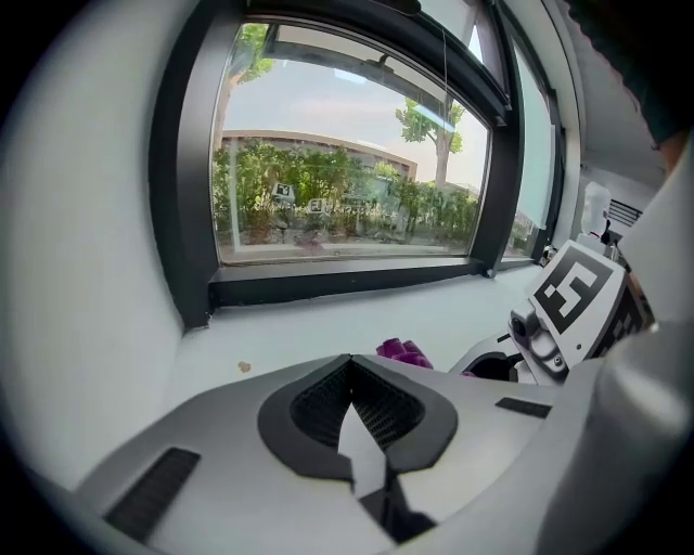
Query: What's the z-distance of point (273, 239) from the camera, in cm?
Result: About 33.3 cm
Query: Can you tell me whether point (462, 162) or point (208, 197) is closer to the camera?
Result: Point (208, 197)
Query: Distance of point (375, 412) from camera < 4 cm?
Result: No
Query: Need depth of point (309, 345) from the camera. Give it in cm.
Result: About 21.7 cm
